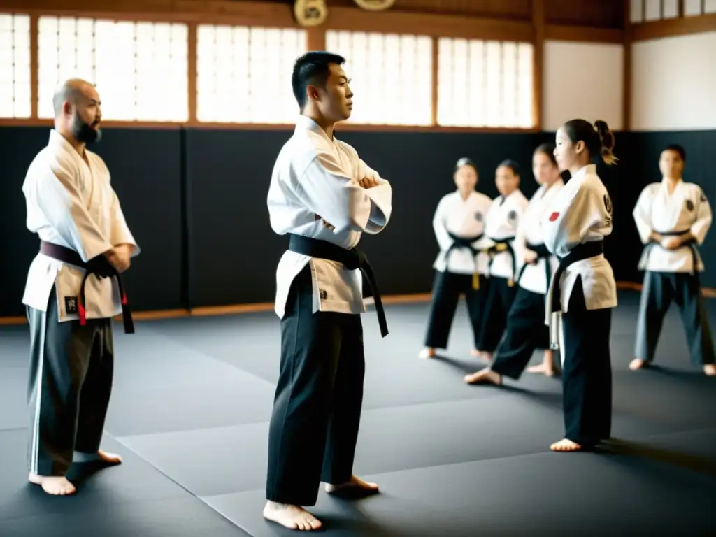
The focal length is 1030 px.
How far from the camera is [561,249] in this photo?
4102mm

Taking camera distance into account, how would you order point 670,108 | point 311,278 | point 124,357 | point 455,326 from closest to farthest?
1. point 311,278
2. point 124,357
3. point 455,326
4. point 670,108

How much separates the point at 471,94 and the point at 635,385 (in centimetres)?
431

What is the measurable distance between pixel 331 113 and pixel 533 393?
2481 mm

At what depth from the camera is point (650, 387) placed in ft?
17.4

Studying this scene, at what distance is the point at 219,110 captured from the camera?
7973 millimetres

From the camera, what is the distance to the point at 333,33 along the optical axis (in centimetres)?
830

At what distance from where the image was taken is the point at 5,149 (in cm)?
721

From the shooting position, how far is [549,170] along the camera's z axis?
17.4 ft

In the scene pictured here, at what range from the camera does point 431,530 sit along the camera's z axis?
315 centimetres

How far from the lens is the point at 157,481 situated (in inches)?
143

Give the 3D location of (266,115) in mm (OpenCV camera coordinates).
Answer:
(-723, -1201, 8125)

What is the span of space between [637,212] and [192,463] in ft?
10.9

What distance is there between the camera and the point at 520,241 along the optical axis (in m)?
5.32

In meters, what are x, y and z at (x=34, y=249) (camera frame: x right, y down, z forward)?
(-2.29, -0.13, 7.31)

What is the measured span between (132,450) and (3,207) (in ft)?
12.3

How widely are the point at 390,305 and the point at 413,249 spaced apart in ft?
2.16

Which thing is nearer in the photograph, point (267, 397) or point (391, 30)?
point (267, 397)

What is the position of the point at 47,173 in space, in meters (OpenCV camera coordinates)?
(-1.03, -0.32, 3.45)

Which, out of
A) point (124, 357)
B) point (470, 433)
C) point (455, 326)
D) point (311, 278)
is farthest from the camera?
point (455, 326)

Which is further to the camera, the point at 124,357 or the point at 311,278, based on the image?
the point at 124,357

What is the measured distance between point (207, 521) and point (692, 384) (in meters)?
3.07

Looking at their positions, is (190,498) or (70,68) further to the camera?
(70,68)
